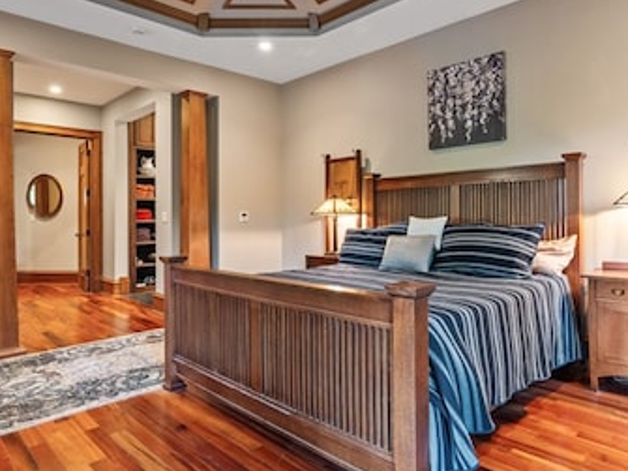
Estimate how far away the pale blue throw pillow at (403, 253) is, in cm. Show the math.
Edges: (382, 254), (434, 254)
Actual size ≈ 37.6 cm
Size in the image = 434 - 382 = 52 px
Focal length ≈ 460 px
Depth = focal length × actual size / size in the image = 460 × 37.6 / 52 = 332.6 cm
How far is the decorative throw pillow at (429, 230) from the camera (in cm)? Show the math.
Edges: (407, 223), (447, 223)
Actual size ≈ 31.7 cm
Size in the image = 447 - 407 = 40 px
Depth = focal length × actual size / size in the image = 460 × 31.7 / 40 = 364.6 cm
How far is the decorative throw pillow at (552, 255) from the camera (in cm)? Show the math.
Edges: (535, 254), (575, 254)
Actual size ≈ 27.5 cm
Size in the image = 575 - 535 = 40 px
Depth = focal length × actual size / size in the image = 460 × 27.5 / 40 = 316.2 cm
